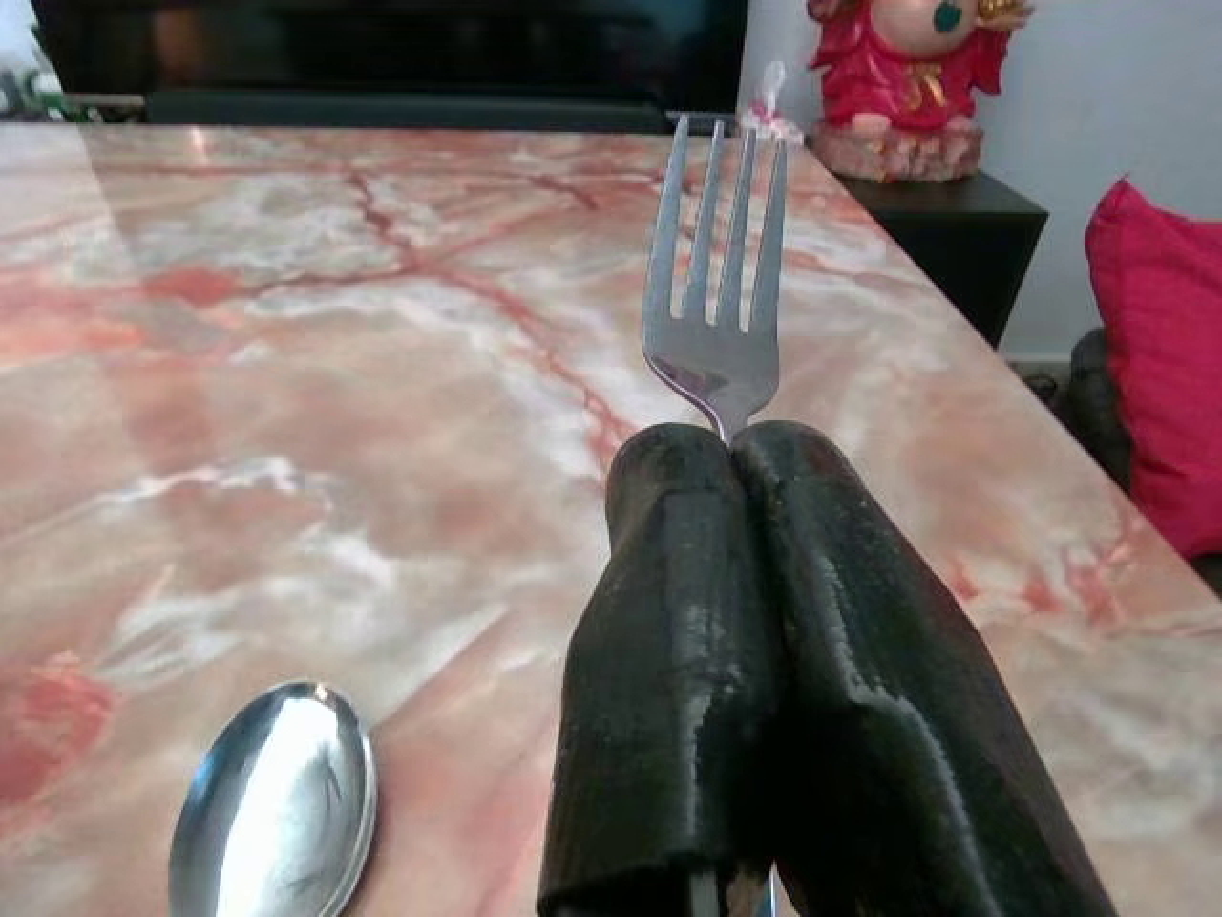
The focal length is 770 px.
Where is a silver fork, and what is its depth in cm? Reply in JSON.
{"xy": [722, 363], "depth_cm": 12.1}
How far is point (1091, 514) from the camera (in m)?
0.27
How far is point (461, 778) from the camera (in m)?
0.19
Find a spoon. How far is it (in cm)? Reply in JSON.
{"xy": [273, 831], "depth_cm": 15.6}
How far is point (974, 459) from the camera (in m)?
0.30
